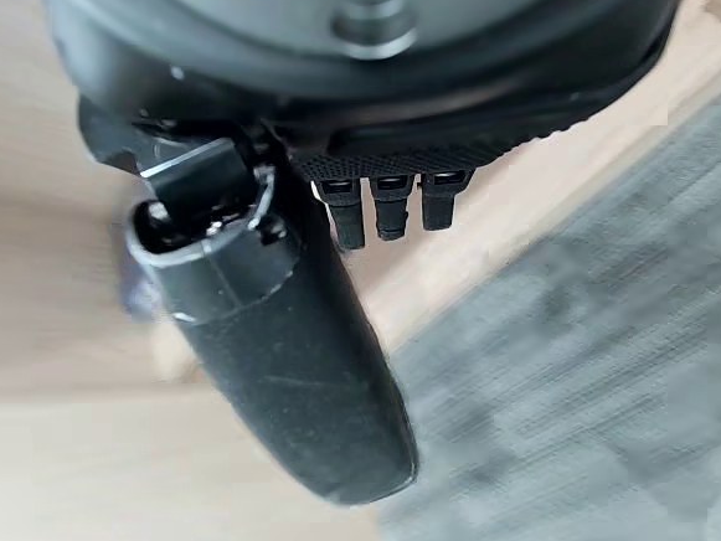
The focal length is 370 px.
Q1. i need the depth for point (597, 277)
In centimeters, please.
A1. 60.2 centimeters

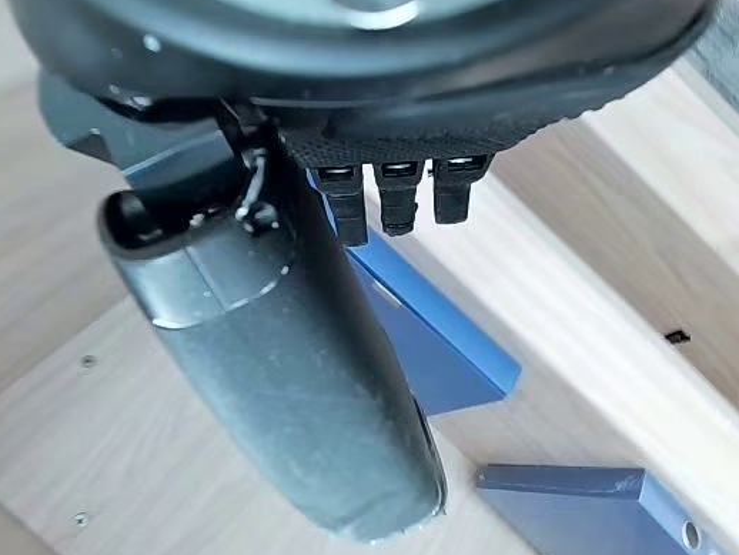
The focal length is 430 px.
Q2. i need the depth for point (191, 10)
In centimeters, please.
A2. 4.3 centimeters

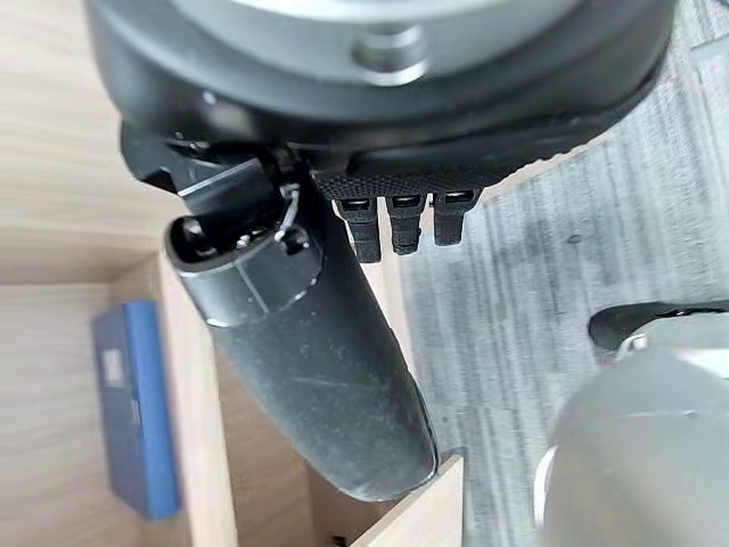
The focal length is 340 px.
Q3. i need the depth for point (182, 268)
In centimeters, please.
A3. 5.9 centimeters

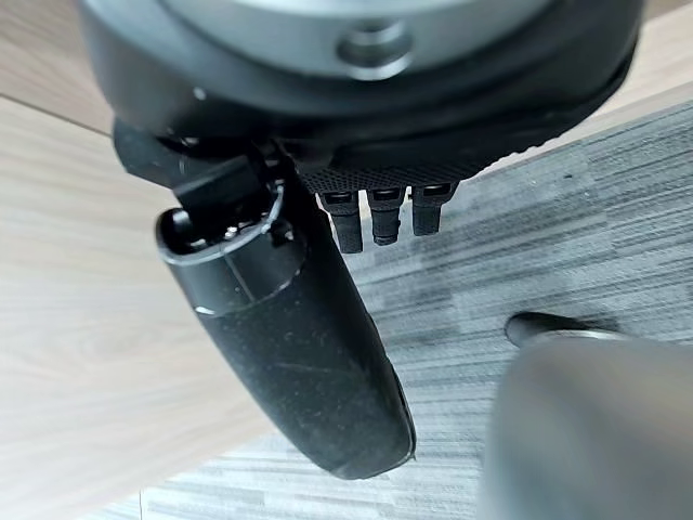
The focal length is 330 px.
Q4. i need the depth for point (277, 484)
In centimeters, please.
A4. 86.7 centimeters

